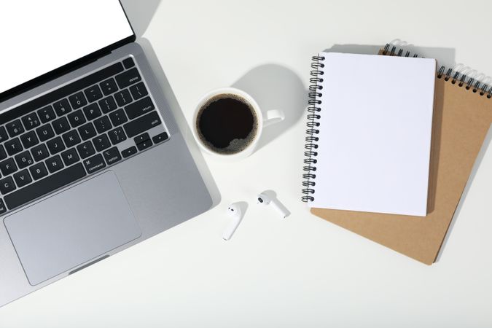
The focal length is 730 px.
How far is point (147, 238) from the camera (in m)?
0.79
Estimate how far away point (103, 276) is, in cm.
80.7
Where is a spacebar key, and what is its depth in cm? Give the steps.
Pixel: (44, 186)
Endpoints: (6, 203), (83, 168)
Size in pixels = sqrt((83 - 6)^2 + (203 - 168)^2) = 85 px
Physical size ≈ 9.0 cm
Depth = focal length * physical size / size in pixels = 730 * 9.0 / 85 = 77.3 cm
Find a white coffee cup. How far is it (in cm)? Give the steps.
Pixel: (253, 106)
Endpoints: (192, 125), (284, 117)
Size in pixels = sqrt((284 - 192)^2 + (125 - 117)^2) = 92 px
Physical size ≈ 9.6 cm
Depth = focal length * physical size / size in pixels = 730 * 9.6 / 92 = 76.2 cm
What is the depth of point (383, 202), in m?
0.79
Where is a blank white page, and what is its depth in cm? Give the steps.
Pixel: (375, 134)
Endpoints: (369, 211), (380, 55)
Size in pixels = sqrt((380 - 369)^2 + (211 - 55)^2) = 156 px
Physical size ≈ 17.1 cm
Depth = focal length * physical size / size in pixels = 730 * 17.1 / 156 = 80.0 cm
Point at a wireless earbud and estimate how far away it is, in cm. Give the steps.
Pixel: (234, 221)
Endpoints: (227, 240), (237, 204)
Size in pixels = sqrt((237 - 227)^2 + (240 - 204)^2) = 37 px
Physical size ≈ 4.0 cm
Depth = focal length * physical size / size in pixels = 730 * 4.0 / 37 = 78.9 cm
